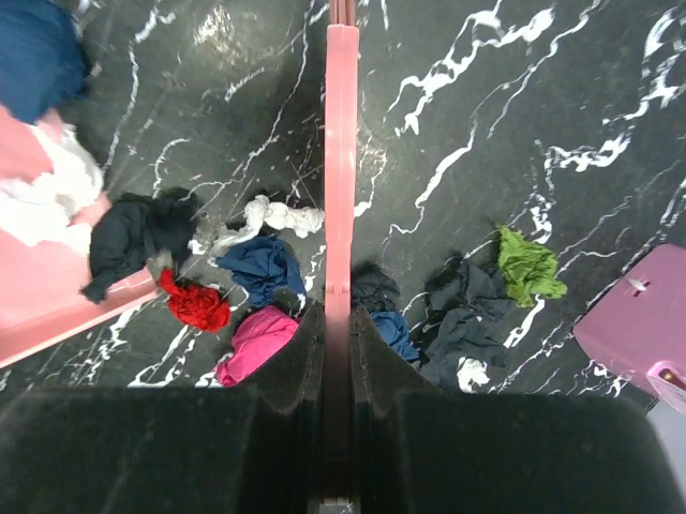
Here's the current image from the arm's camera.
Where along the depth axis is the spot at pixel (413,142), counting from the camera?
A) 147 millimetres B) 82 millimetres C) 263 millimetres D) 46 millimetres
C
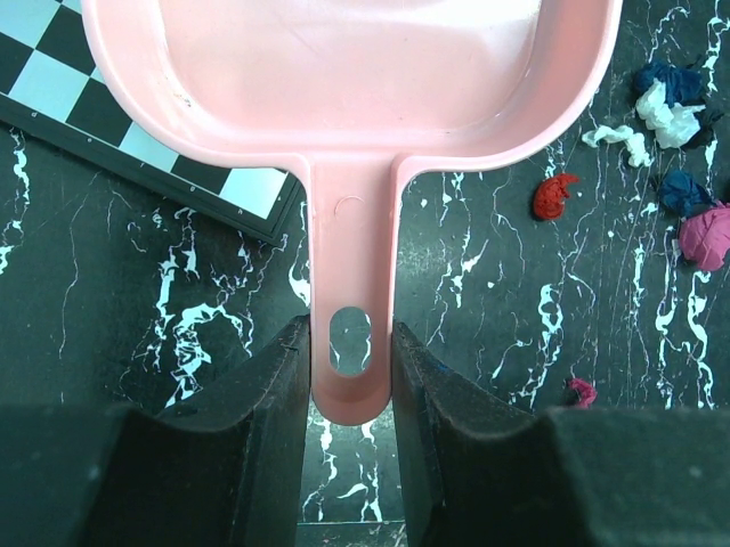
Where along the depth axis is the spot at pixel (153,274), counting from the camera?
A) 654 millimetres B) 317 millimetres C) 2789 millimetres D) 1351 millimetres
B
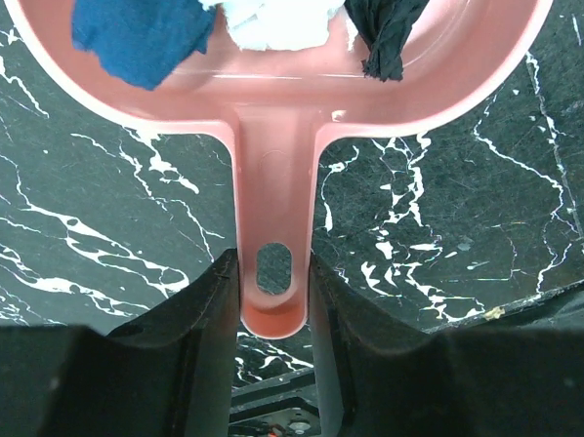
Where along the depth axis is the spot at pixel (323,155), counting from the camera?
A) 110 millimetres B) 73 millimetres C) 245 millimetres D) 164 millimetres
D
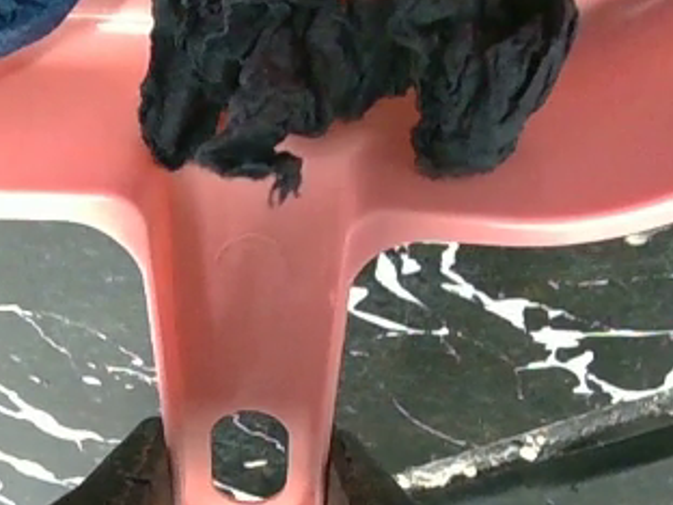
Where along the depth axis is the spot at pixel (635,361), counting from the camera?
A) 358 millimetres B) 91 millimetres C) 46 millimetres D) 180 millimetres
D
